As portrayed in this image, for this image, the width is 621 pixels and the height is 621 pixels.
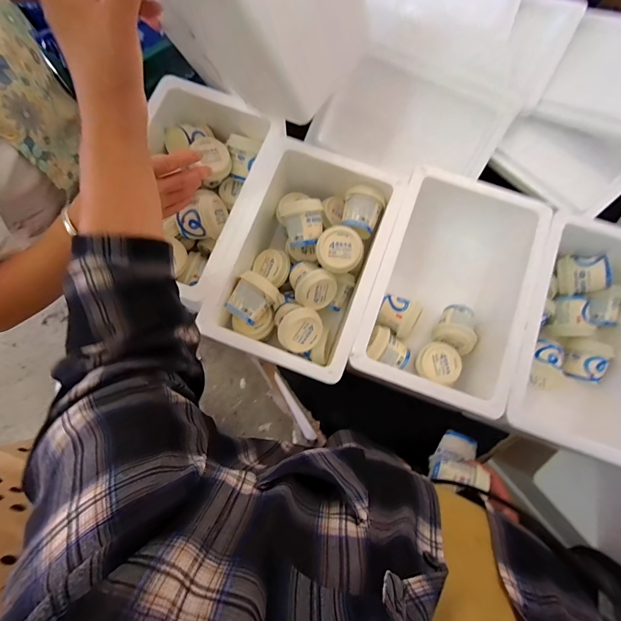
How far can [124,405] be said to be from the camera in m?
0.258

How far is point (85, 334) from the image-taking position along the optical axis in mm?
299

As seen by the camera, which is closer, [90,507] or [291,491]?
[90,507]

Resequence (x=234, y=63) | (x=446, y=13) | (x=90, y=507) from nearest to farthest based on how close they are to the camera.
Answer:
(x=90, y=507), (x=234, y=63), (x=446, y=13)

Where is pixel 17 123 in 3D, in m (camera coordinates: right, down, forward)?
(-0.352, -0.225, 0.415)

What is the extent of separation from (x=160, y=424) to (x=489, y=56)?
2.615ft

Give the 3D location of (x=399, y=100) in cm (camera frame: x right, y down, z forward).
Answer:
(16.5, -39.0, 64.1)

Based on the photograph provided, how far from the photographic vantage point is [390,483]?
11.79 inches

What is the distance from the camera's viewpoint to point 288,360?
1.597 ft

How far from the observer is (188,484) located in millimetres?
218

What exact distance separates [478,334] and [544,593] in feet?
1.316

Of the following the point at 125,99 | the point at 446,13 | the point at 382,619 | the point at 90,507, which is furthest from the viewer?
the point at 446,13

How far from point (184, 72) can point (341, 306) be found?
0.489 m

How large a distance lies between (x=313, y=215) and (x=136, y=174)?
29.1 cm

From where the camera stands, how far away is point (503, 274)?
0.563 meters

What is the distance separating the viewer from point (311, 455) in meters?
0.294

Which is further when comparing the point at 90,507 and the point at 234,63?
the point at 234,63

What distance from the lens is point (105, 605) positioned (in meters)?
0.143

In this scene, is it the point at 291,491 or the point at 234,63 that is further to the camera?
the point at 234,63

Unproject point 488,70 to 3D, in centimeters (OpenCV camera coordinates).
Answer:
(32.0, -43.3, 62.3)

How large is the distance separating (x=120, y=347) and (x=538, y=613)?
0.368m

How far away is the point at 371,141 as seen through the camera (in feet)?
2.198

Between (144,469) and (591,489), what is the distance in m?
0.804
